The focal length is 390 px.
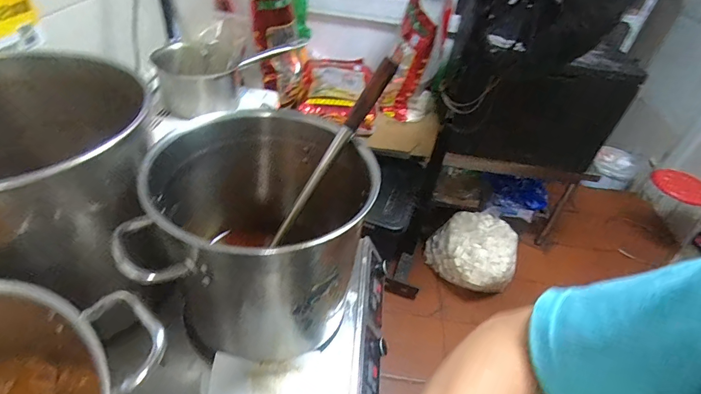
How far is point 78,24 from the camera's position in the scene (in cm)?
88.2

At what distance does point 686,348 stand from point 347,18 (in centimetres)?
197.5

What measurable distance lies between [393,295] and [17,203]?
1494mm

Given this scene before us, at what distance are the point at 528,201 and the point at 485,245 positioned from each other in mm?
525

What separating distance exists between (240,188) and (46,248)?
0.908 feet

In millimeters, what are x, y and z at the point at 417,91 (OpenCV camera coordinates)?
(322, -502, 1860)

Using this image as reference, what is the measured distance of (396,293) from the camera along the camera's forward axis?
178.3 cm

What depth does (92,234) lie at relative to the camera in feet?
1.736

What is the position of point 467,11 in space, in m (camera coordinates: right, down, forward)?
(0.600, -0.950, 1.992)

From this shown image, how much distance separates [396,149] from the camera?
5.890 feet

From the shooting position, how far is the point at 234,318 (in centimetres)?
60.9

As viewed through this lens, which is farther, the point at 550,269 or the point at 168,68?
the point at 550,269

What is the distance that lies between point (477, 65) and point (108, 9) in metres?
1.172

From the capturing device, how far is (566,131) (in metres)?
1.826

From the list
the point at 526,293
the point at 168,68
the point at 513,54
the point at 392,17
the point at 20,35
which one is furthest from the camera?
the point at 526,293

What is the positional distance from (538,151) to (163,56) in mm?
1708

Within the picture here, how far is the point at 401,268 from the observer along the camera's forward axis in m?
1.844

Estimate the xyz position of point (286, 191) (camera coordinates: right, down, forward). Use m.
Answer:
(-0.116, -0.010, 0.708)

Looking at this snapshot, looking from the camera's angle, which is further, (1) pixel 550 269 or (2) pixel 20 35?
(1) pixel 550 269

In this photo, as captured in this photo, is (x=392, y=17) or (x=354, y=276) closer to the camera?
(x=354, y=276)

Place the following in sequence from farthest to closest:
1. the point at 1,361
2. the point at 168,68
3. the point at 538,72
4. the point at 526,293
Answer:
the point at 526,293
the point at 538,72
the point at 168,68
the point at 1,361

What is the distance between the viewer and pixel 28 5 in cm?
76.8

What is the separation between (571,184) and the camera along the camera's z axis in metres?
2.084
